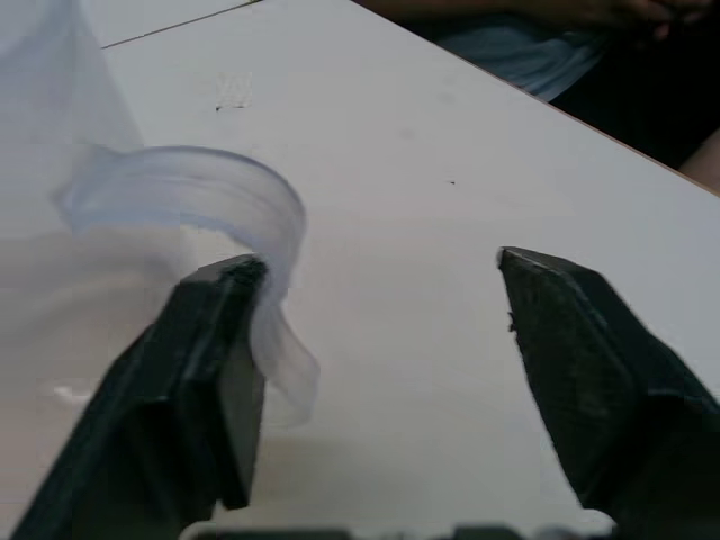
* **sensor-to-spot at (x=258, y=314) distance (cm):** 8.0
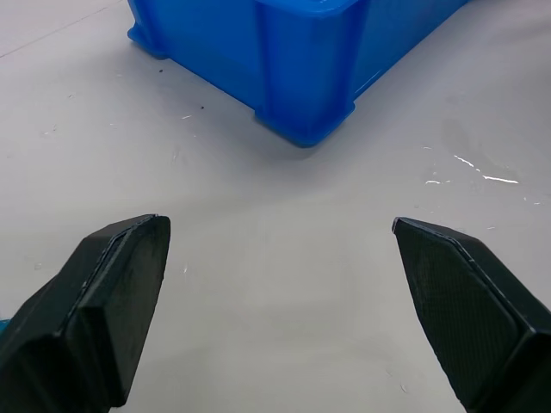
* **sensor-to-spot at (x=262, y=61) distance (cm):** 17.5
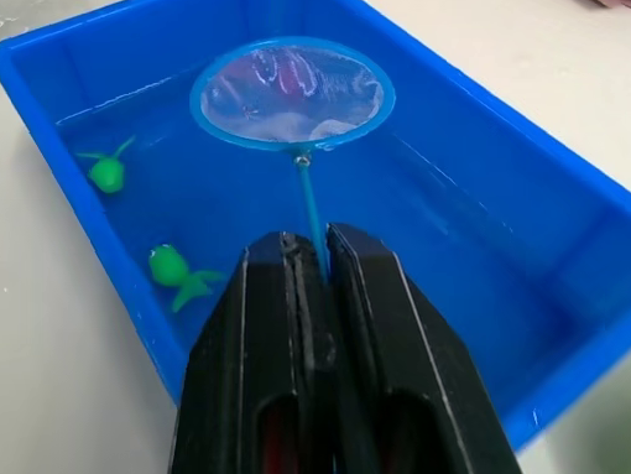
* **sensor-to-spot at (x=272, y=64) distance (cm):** 19.6
